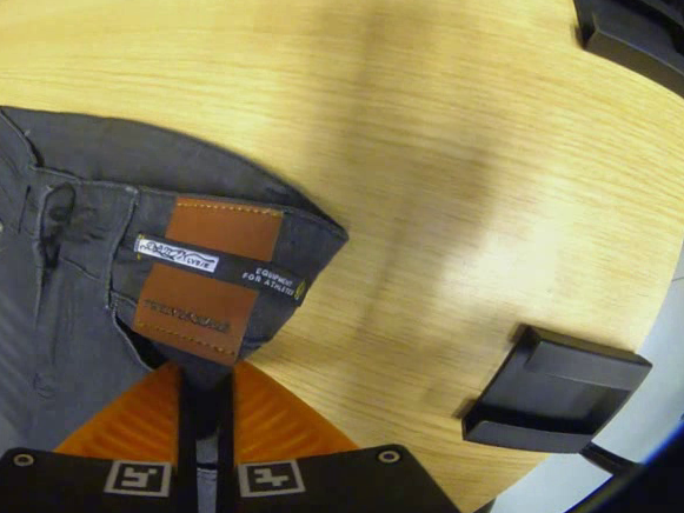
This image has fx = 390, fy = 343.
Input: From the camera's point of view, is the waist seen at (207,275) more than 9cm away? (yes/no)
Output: yes
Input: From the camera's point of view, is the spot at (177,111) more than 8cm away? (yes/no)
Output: yes
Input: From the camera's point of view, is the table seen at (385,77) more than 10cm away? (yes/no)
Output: yes
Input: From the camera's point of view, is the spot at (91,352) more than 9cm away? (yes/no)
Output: yes
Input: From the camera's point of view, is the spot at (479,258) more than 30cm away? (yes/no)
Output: no
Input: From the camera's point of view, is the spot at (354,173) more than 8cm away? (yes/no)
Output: yes
